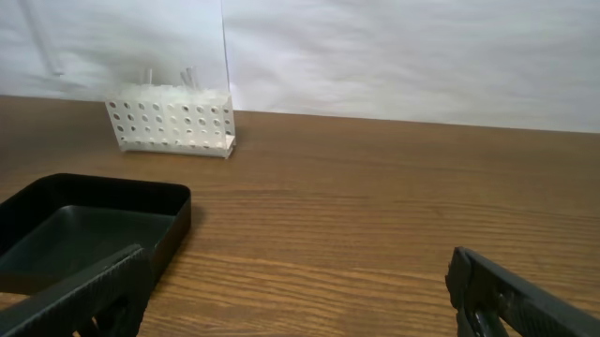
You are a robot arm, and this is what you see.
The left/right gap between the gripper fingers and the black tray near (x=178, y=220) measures 0.124 metres to the left.
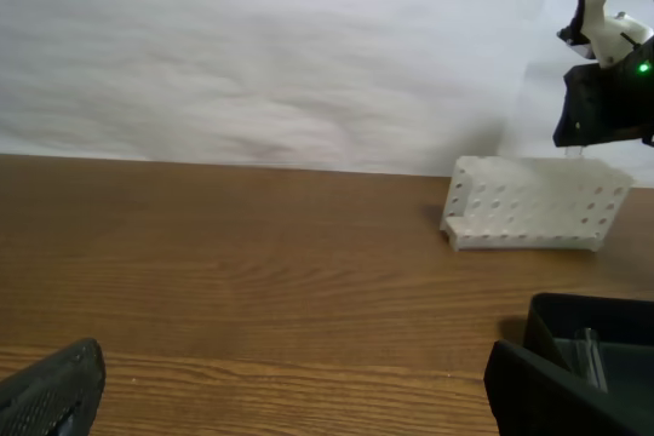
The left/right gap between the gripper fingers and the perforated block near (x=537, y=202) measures 0.250 metres to the right.
